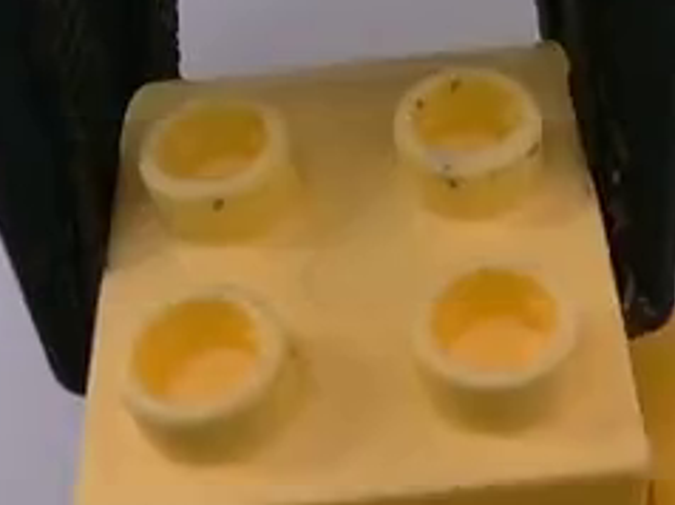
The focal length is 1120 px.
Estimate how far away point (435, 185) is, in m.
0.071
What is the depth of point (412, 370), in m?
0.066
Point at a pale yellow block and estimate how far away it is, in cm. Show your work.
Position in the image: (381, 495)
Edge pixels: (93, 376), (618, 324)
Size in the image = √((618 − 93)² + (376 − 324)²) = 528 px
True size ≈ 3.2 cm
Depth = focal length × true size / size in the image = 1120 × 3.2 / 528 = 6.8 cm
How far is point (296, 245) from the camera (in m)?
0.072
